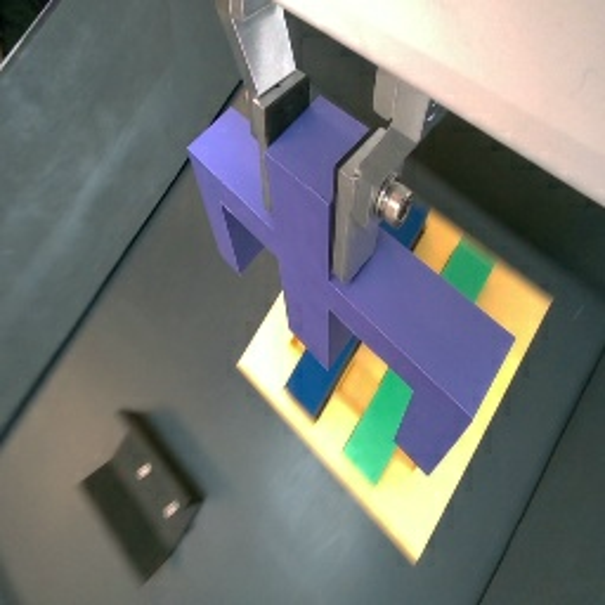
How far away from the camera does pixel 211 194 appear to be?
0.645 ft

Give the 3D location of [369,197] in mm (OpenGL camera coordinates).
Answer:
(22, 24, -112)

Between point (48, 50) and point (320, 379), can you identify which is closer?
point (320, 379)

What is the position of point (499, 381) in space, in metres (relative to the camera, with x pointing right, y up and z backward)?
(0.198, -0.058, -0.356)

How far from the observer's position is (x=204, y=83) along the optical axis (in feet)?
1.758

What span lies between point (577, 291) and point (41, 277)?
0.662 meters

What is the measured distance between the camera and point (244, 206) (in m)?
0.172

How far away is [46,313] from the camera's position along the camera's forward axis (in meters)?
0.496

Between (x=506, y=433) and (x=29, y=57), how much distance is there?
25.60 inches

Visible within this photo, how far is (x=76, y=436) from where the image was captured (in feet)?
1.584

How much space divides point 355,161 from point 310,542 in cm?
37.4

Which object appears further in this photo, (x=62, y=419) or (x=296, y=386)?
(x=62, y=419)

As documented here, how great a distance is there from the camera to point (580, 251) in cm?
38.6

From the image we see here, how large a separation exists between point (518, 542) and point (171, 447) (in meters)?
0.389

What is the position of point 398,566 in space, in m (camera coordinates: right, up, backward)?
(0.108, -0.209, -0.385)

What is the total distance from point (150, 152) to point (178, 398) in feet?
0.859

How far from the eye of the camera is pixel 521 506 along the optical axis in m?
0.378

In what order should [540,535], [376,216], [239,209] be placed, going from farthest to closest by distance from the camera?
[540,535] > [239,209] > [376,216]

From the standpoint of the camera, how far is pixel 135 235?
53.4cm

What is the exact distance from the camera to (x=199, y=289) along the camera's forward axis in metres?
0.497

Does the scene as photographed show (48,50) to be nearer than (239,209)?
No

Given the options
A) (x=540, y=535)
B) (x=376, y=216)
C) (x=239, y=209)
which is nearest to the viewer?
(x=376, y=216)

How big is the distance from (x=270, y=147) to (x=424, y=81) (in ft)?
0.245
